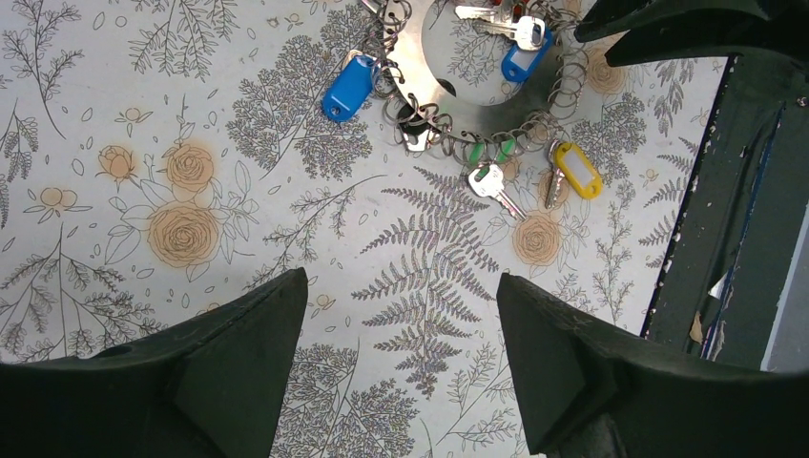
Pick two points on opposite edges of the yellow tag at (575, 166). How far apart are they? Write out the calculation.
Actual size ≈ 4.9 cm
Edges: (560, 144), (596, 196)
Size in the image = √((596 − 560)² + (196 − 144)²) = 63 px
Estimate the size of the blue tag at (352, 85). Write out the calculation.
Actual size ≈ 4.9 cm
Edges: (330, 117), (372, 59)
Size in the image = √((372 − 330)² + (117 − 59)²) = 72 px
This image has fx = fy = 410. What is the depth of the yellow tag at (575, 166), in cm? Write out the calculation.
Distance from the camera = focal length × actual size ÷ size in the image = 410 × 4.9 ÷ 63 = 31.9 cm
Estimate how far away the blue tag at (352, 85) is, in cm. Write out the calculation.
Distance from the camera = focal length × actual size ÷ size in the image = 410 × 4.9 ÷ 72 = 27.9 cm
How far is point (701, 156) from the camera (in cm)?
34.3
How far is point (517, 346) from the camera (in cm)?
12.8
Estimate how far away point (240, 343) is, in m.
0.095
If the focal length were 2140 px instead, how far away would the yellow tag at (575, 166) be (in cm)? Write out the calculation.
Distance from the camera = focal length × actual size ÷ size in the image = 2140 × 4.9 ÷ 63 = 166.4 cm
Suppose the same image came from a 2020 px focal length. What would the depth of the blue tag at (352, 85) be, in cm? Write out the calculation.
Distance from the camera = focal length × actual size ÷ size in the image = 2020 × 4.9 ÷ 72 = 137.5 cm
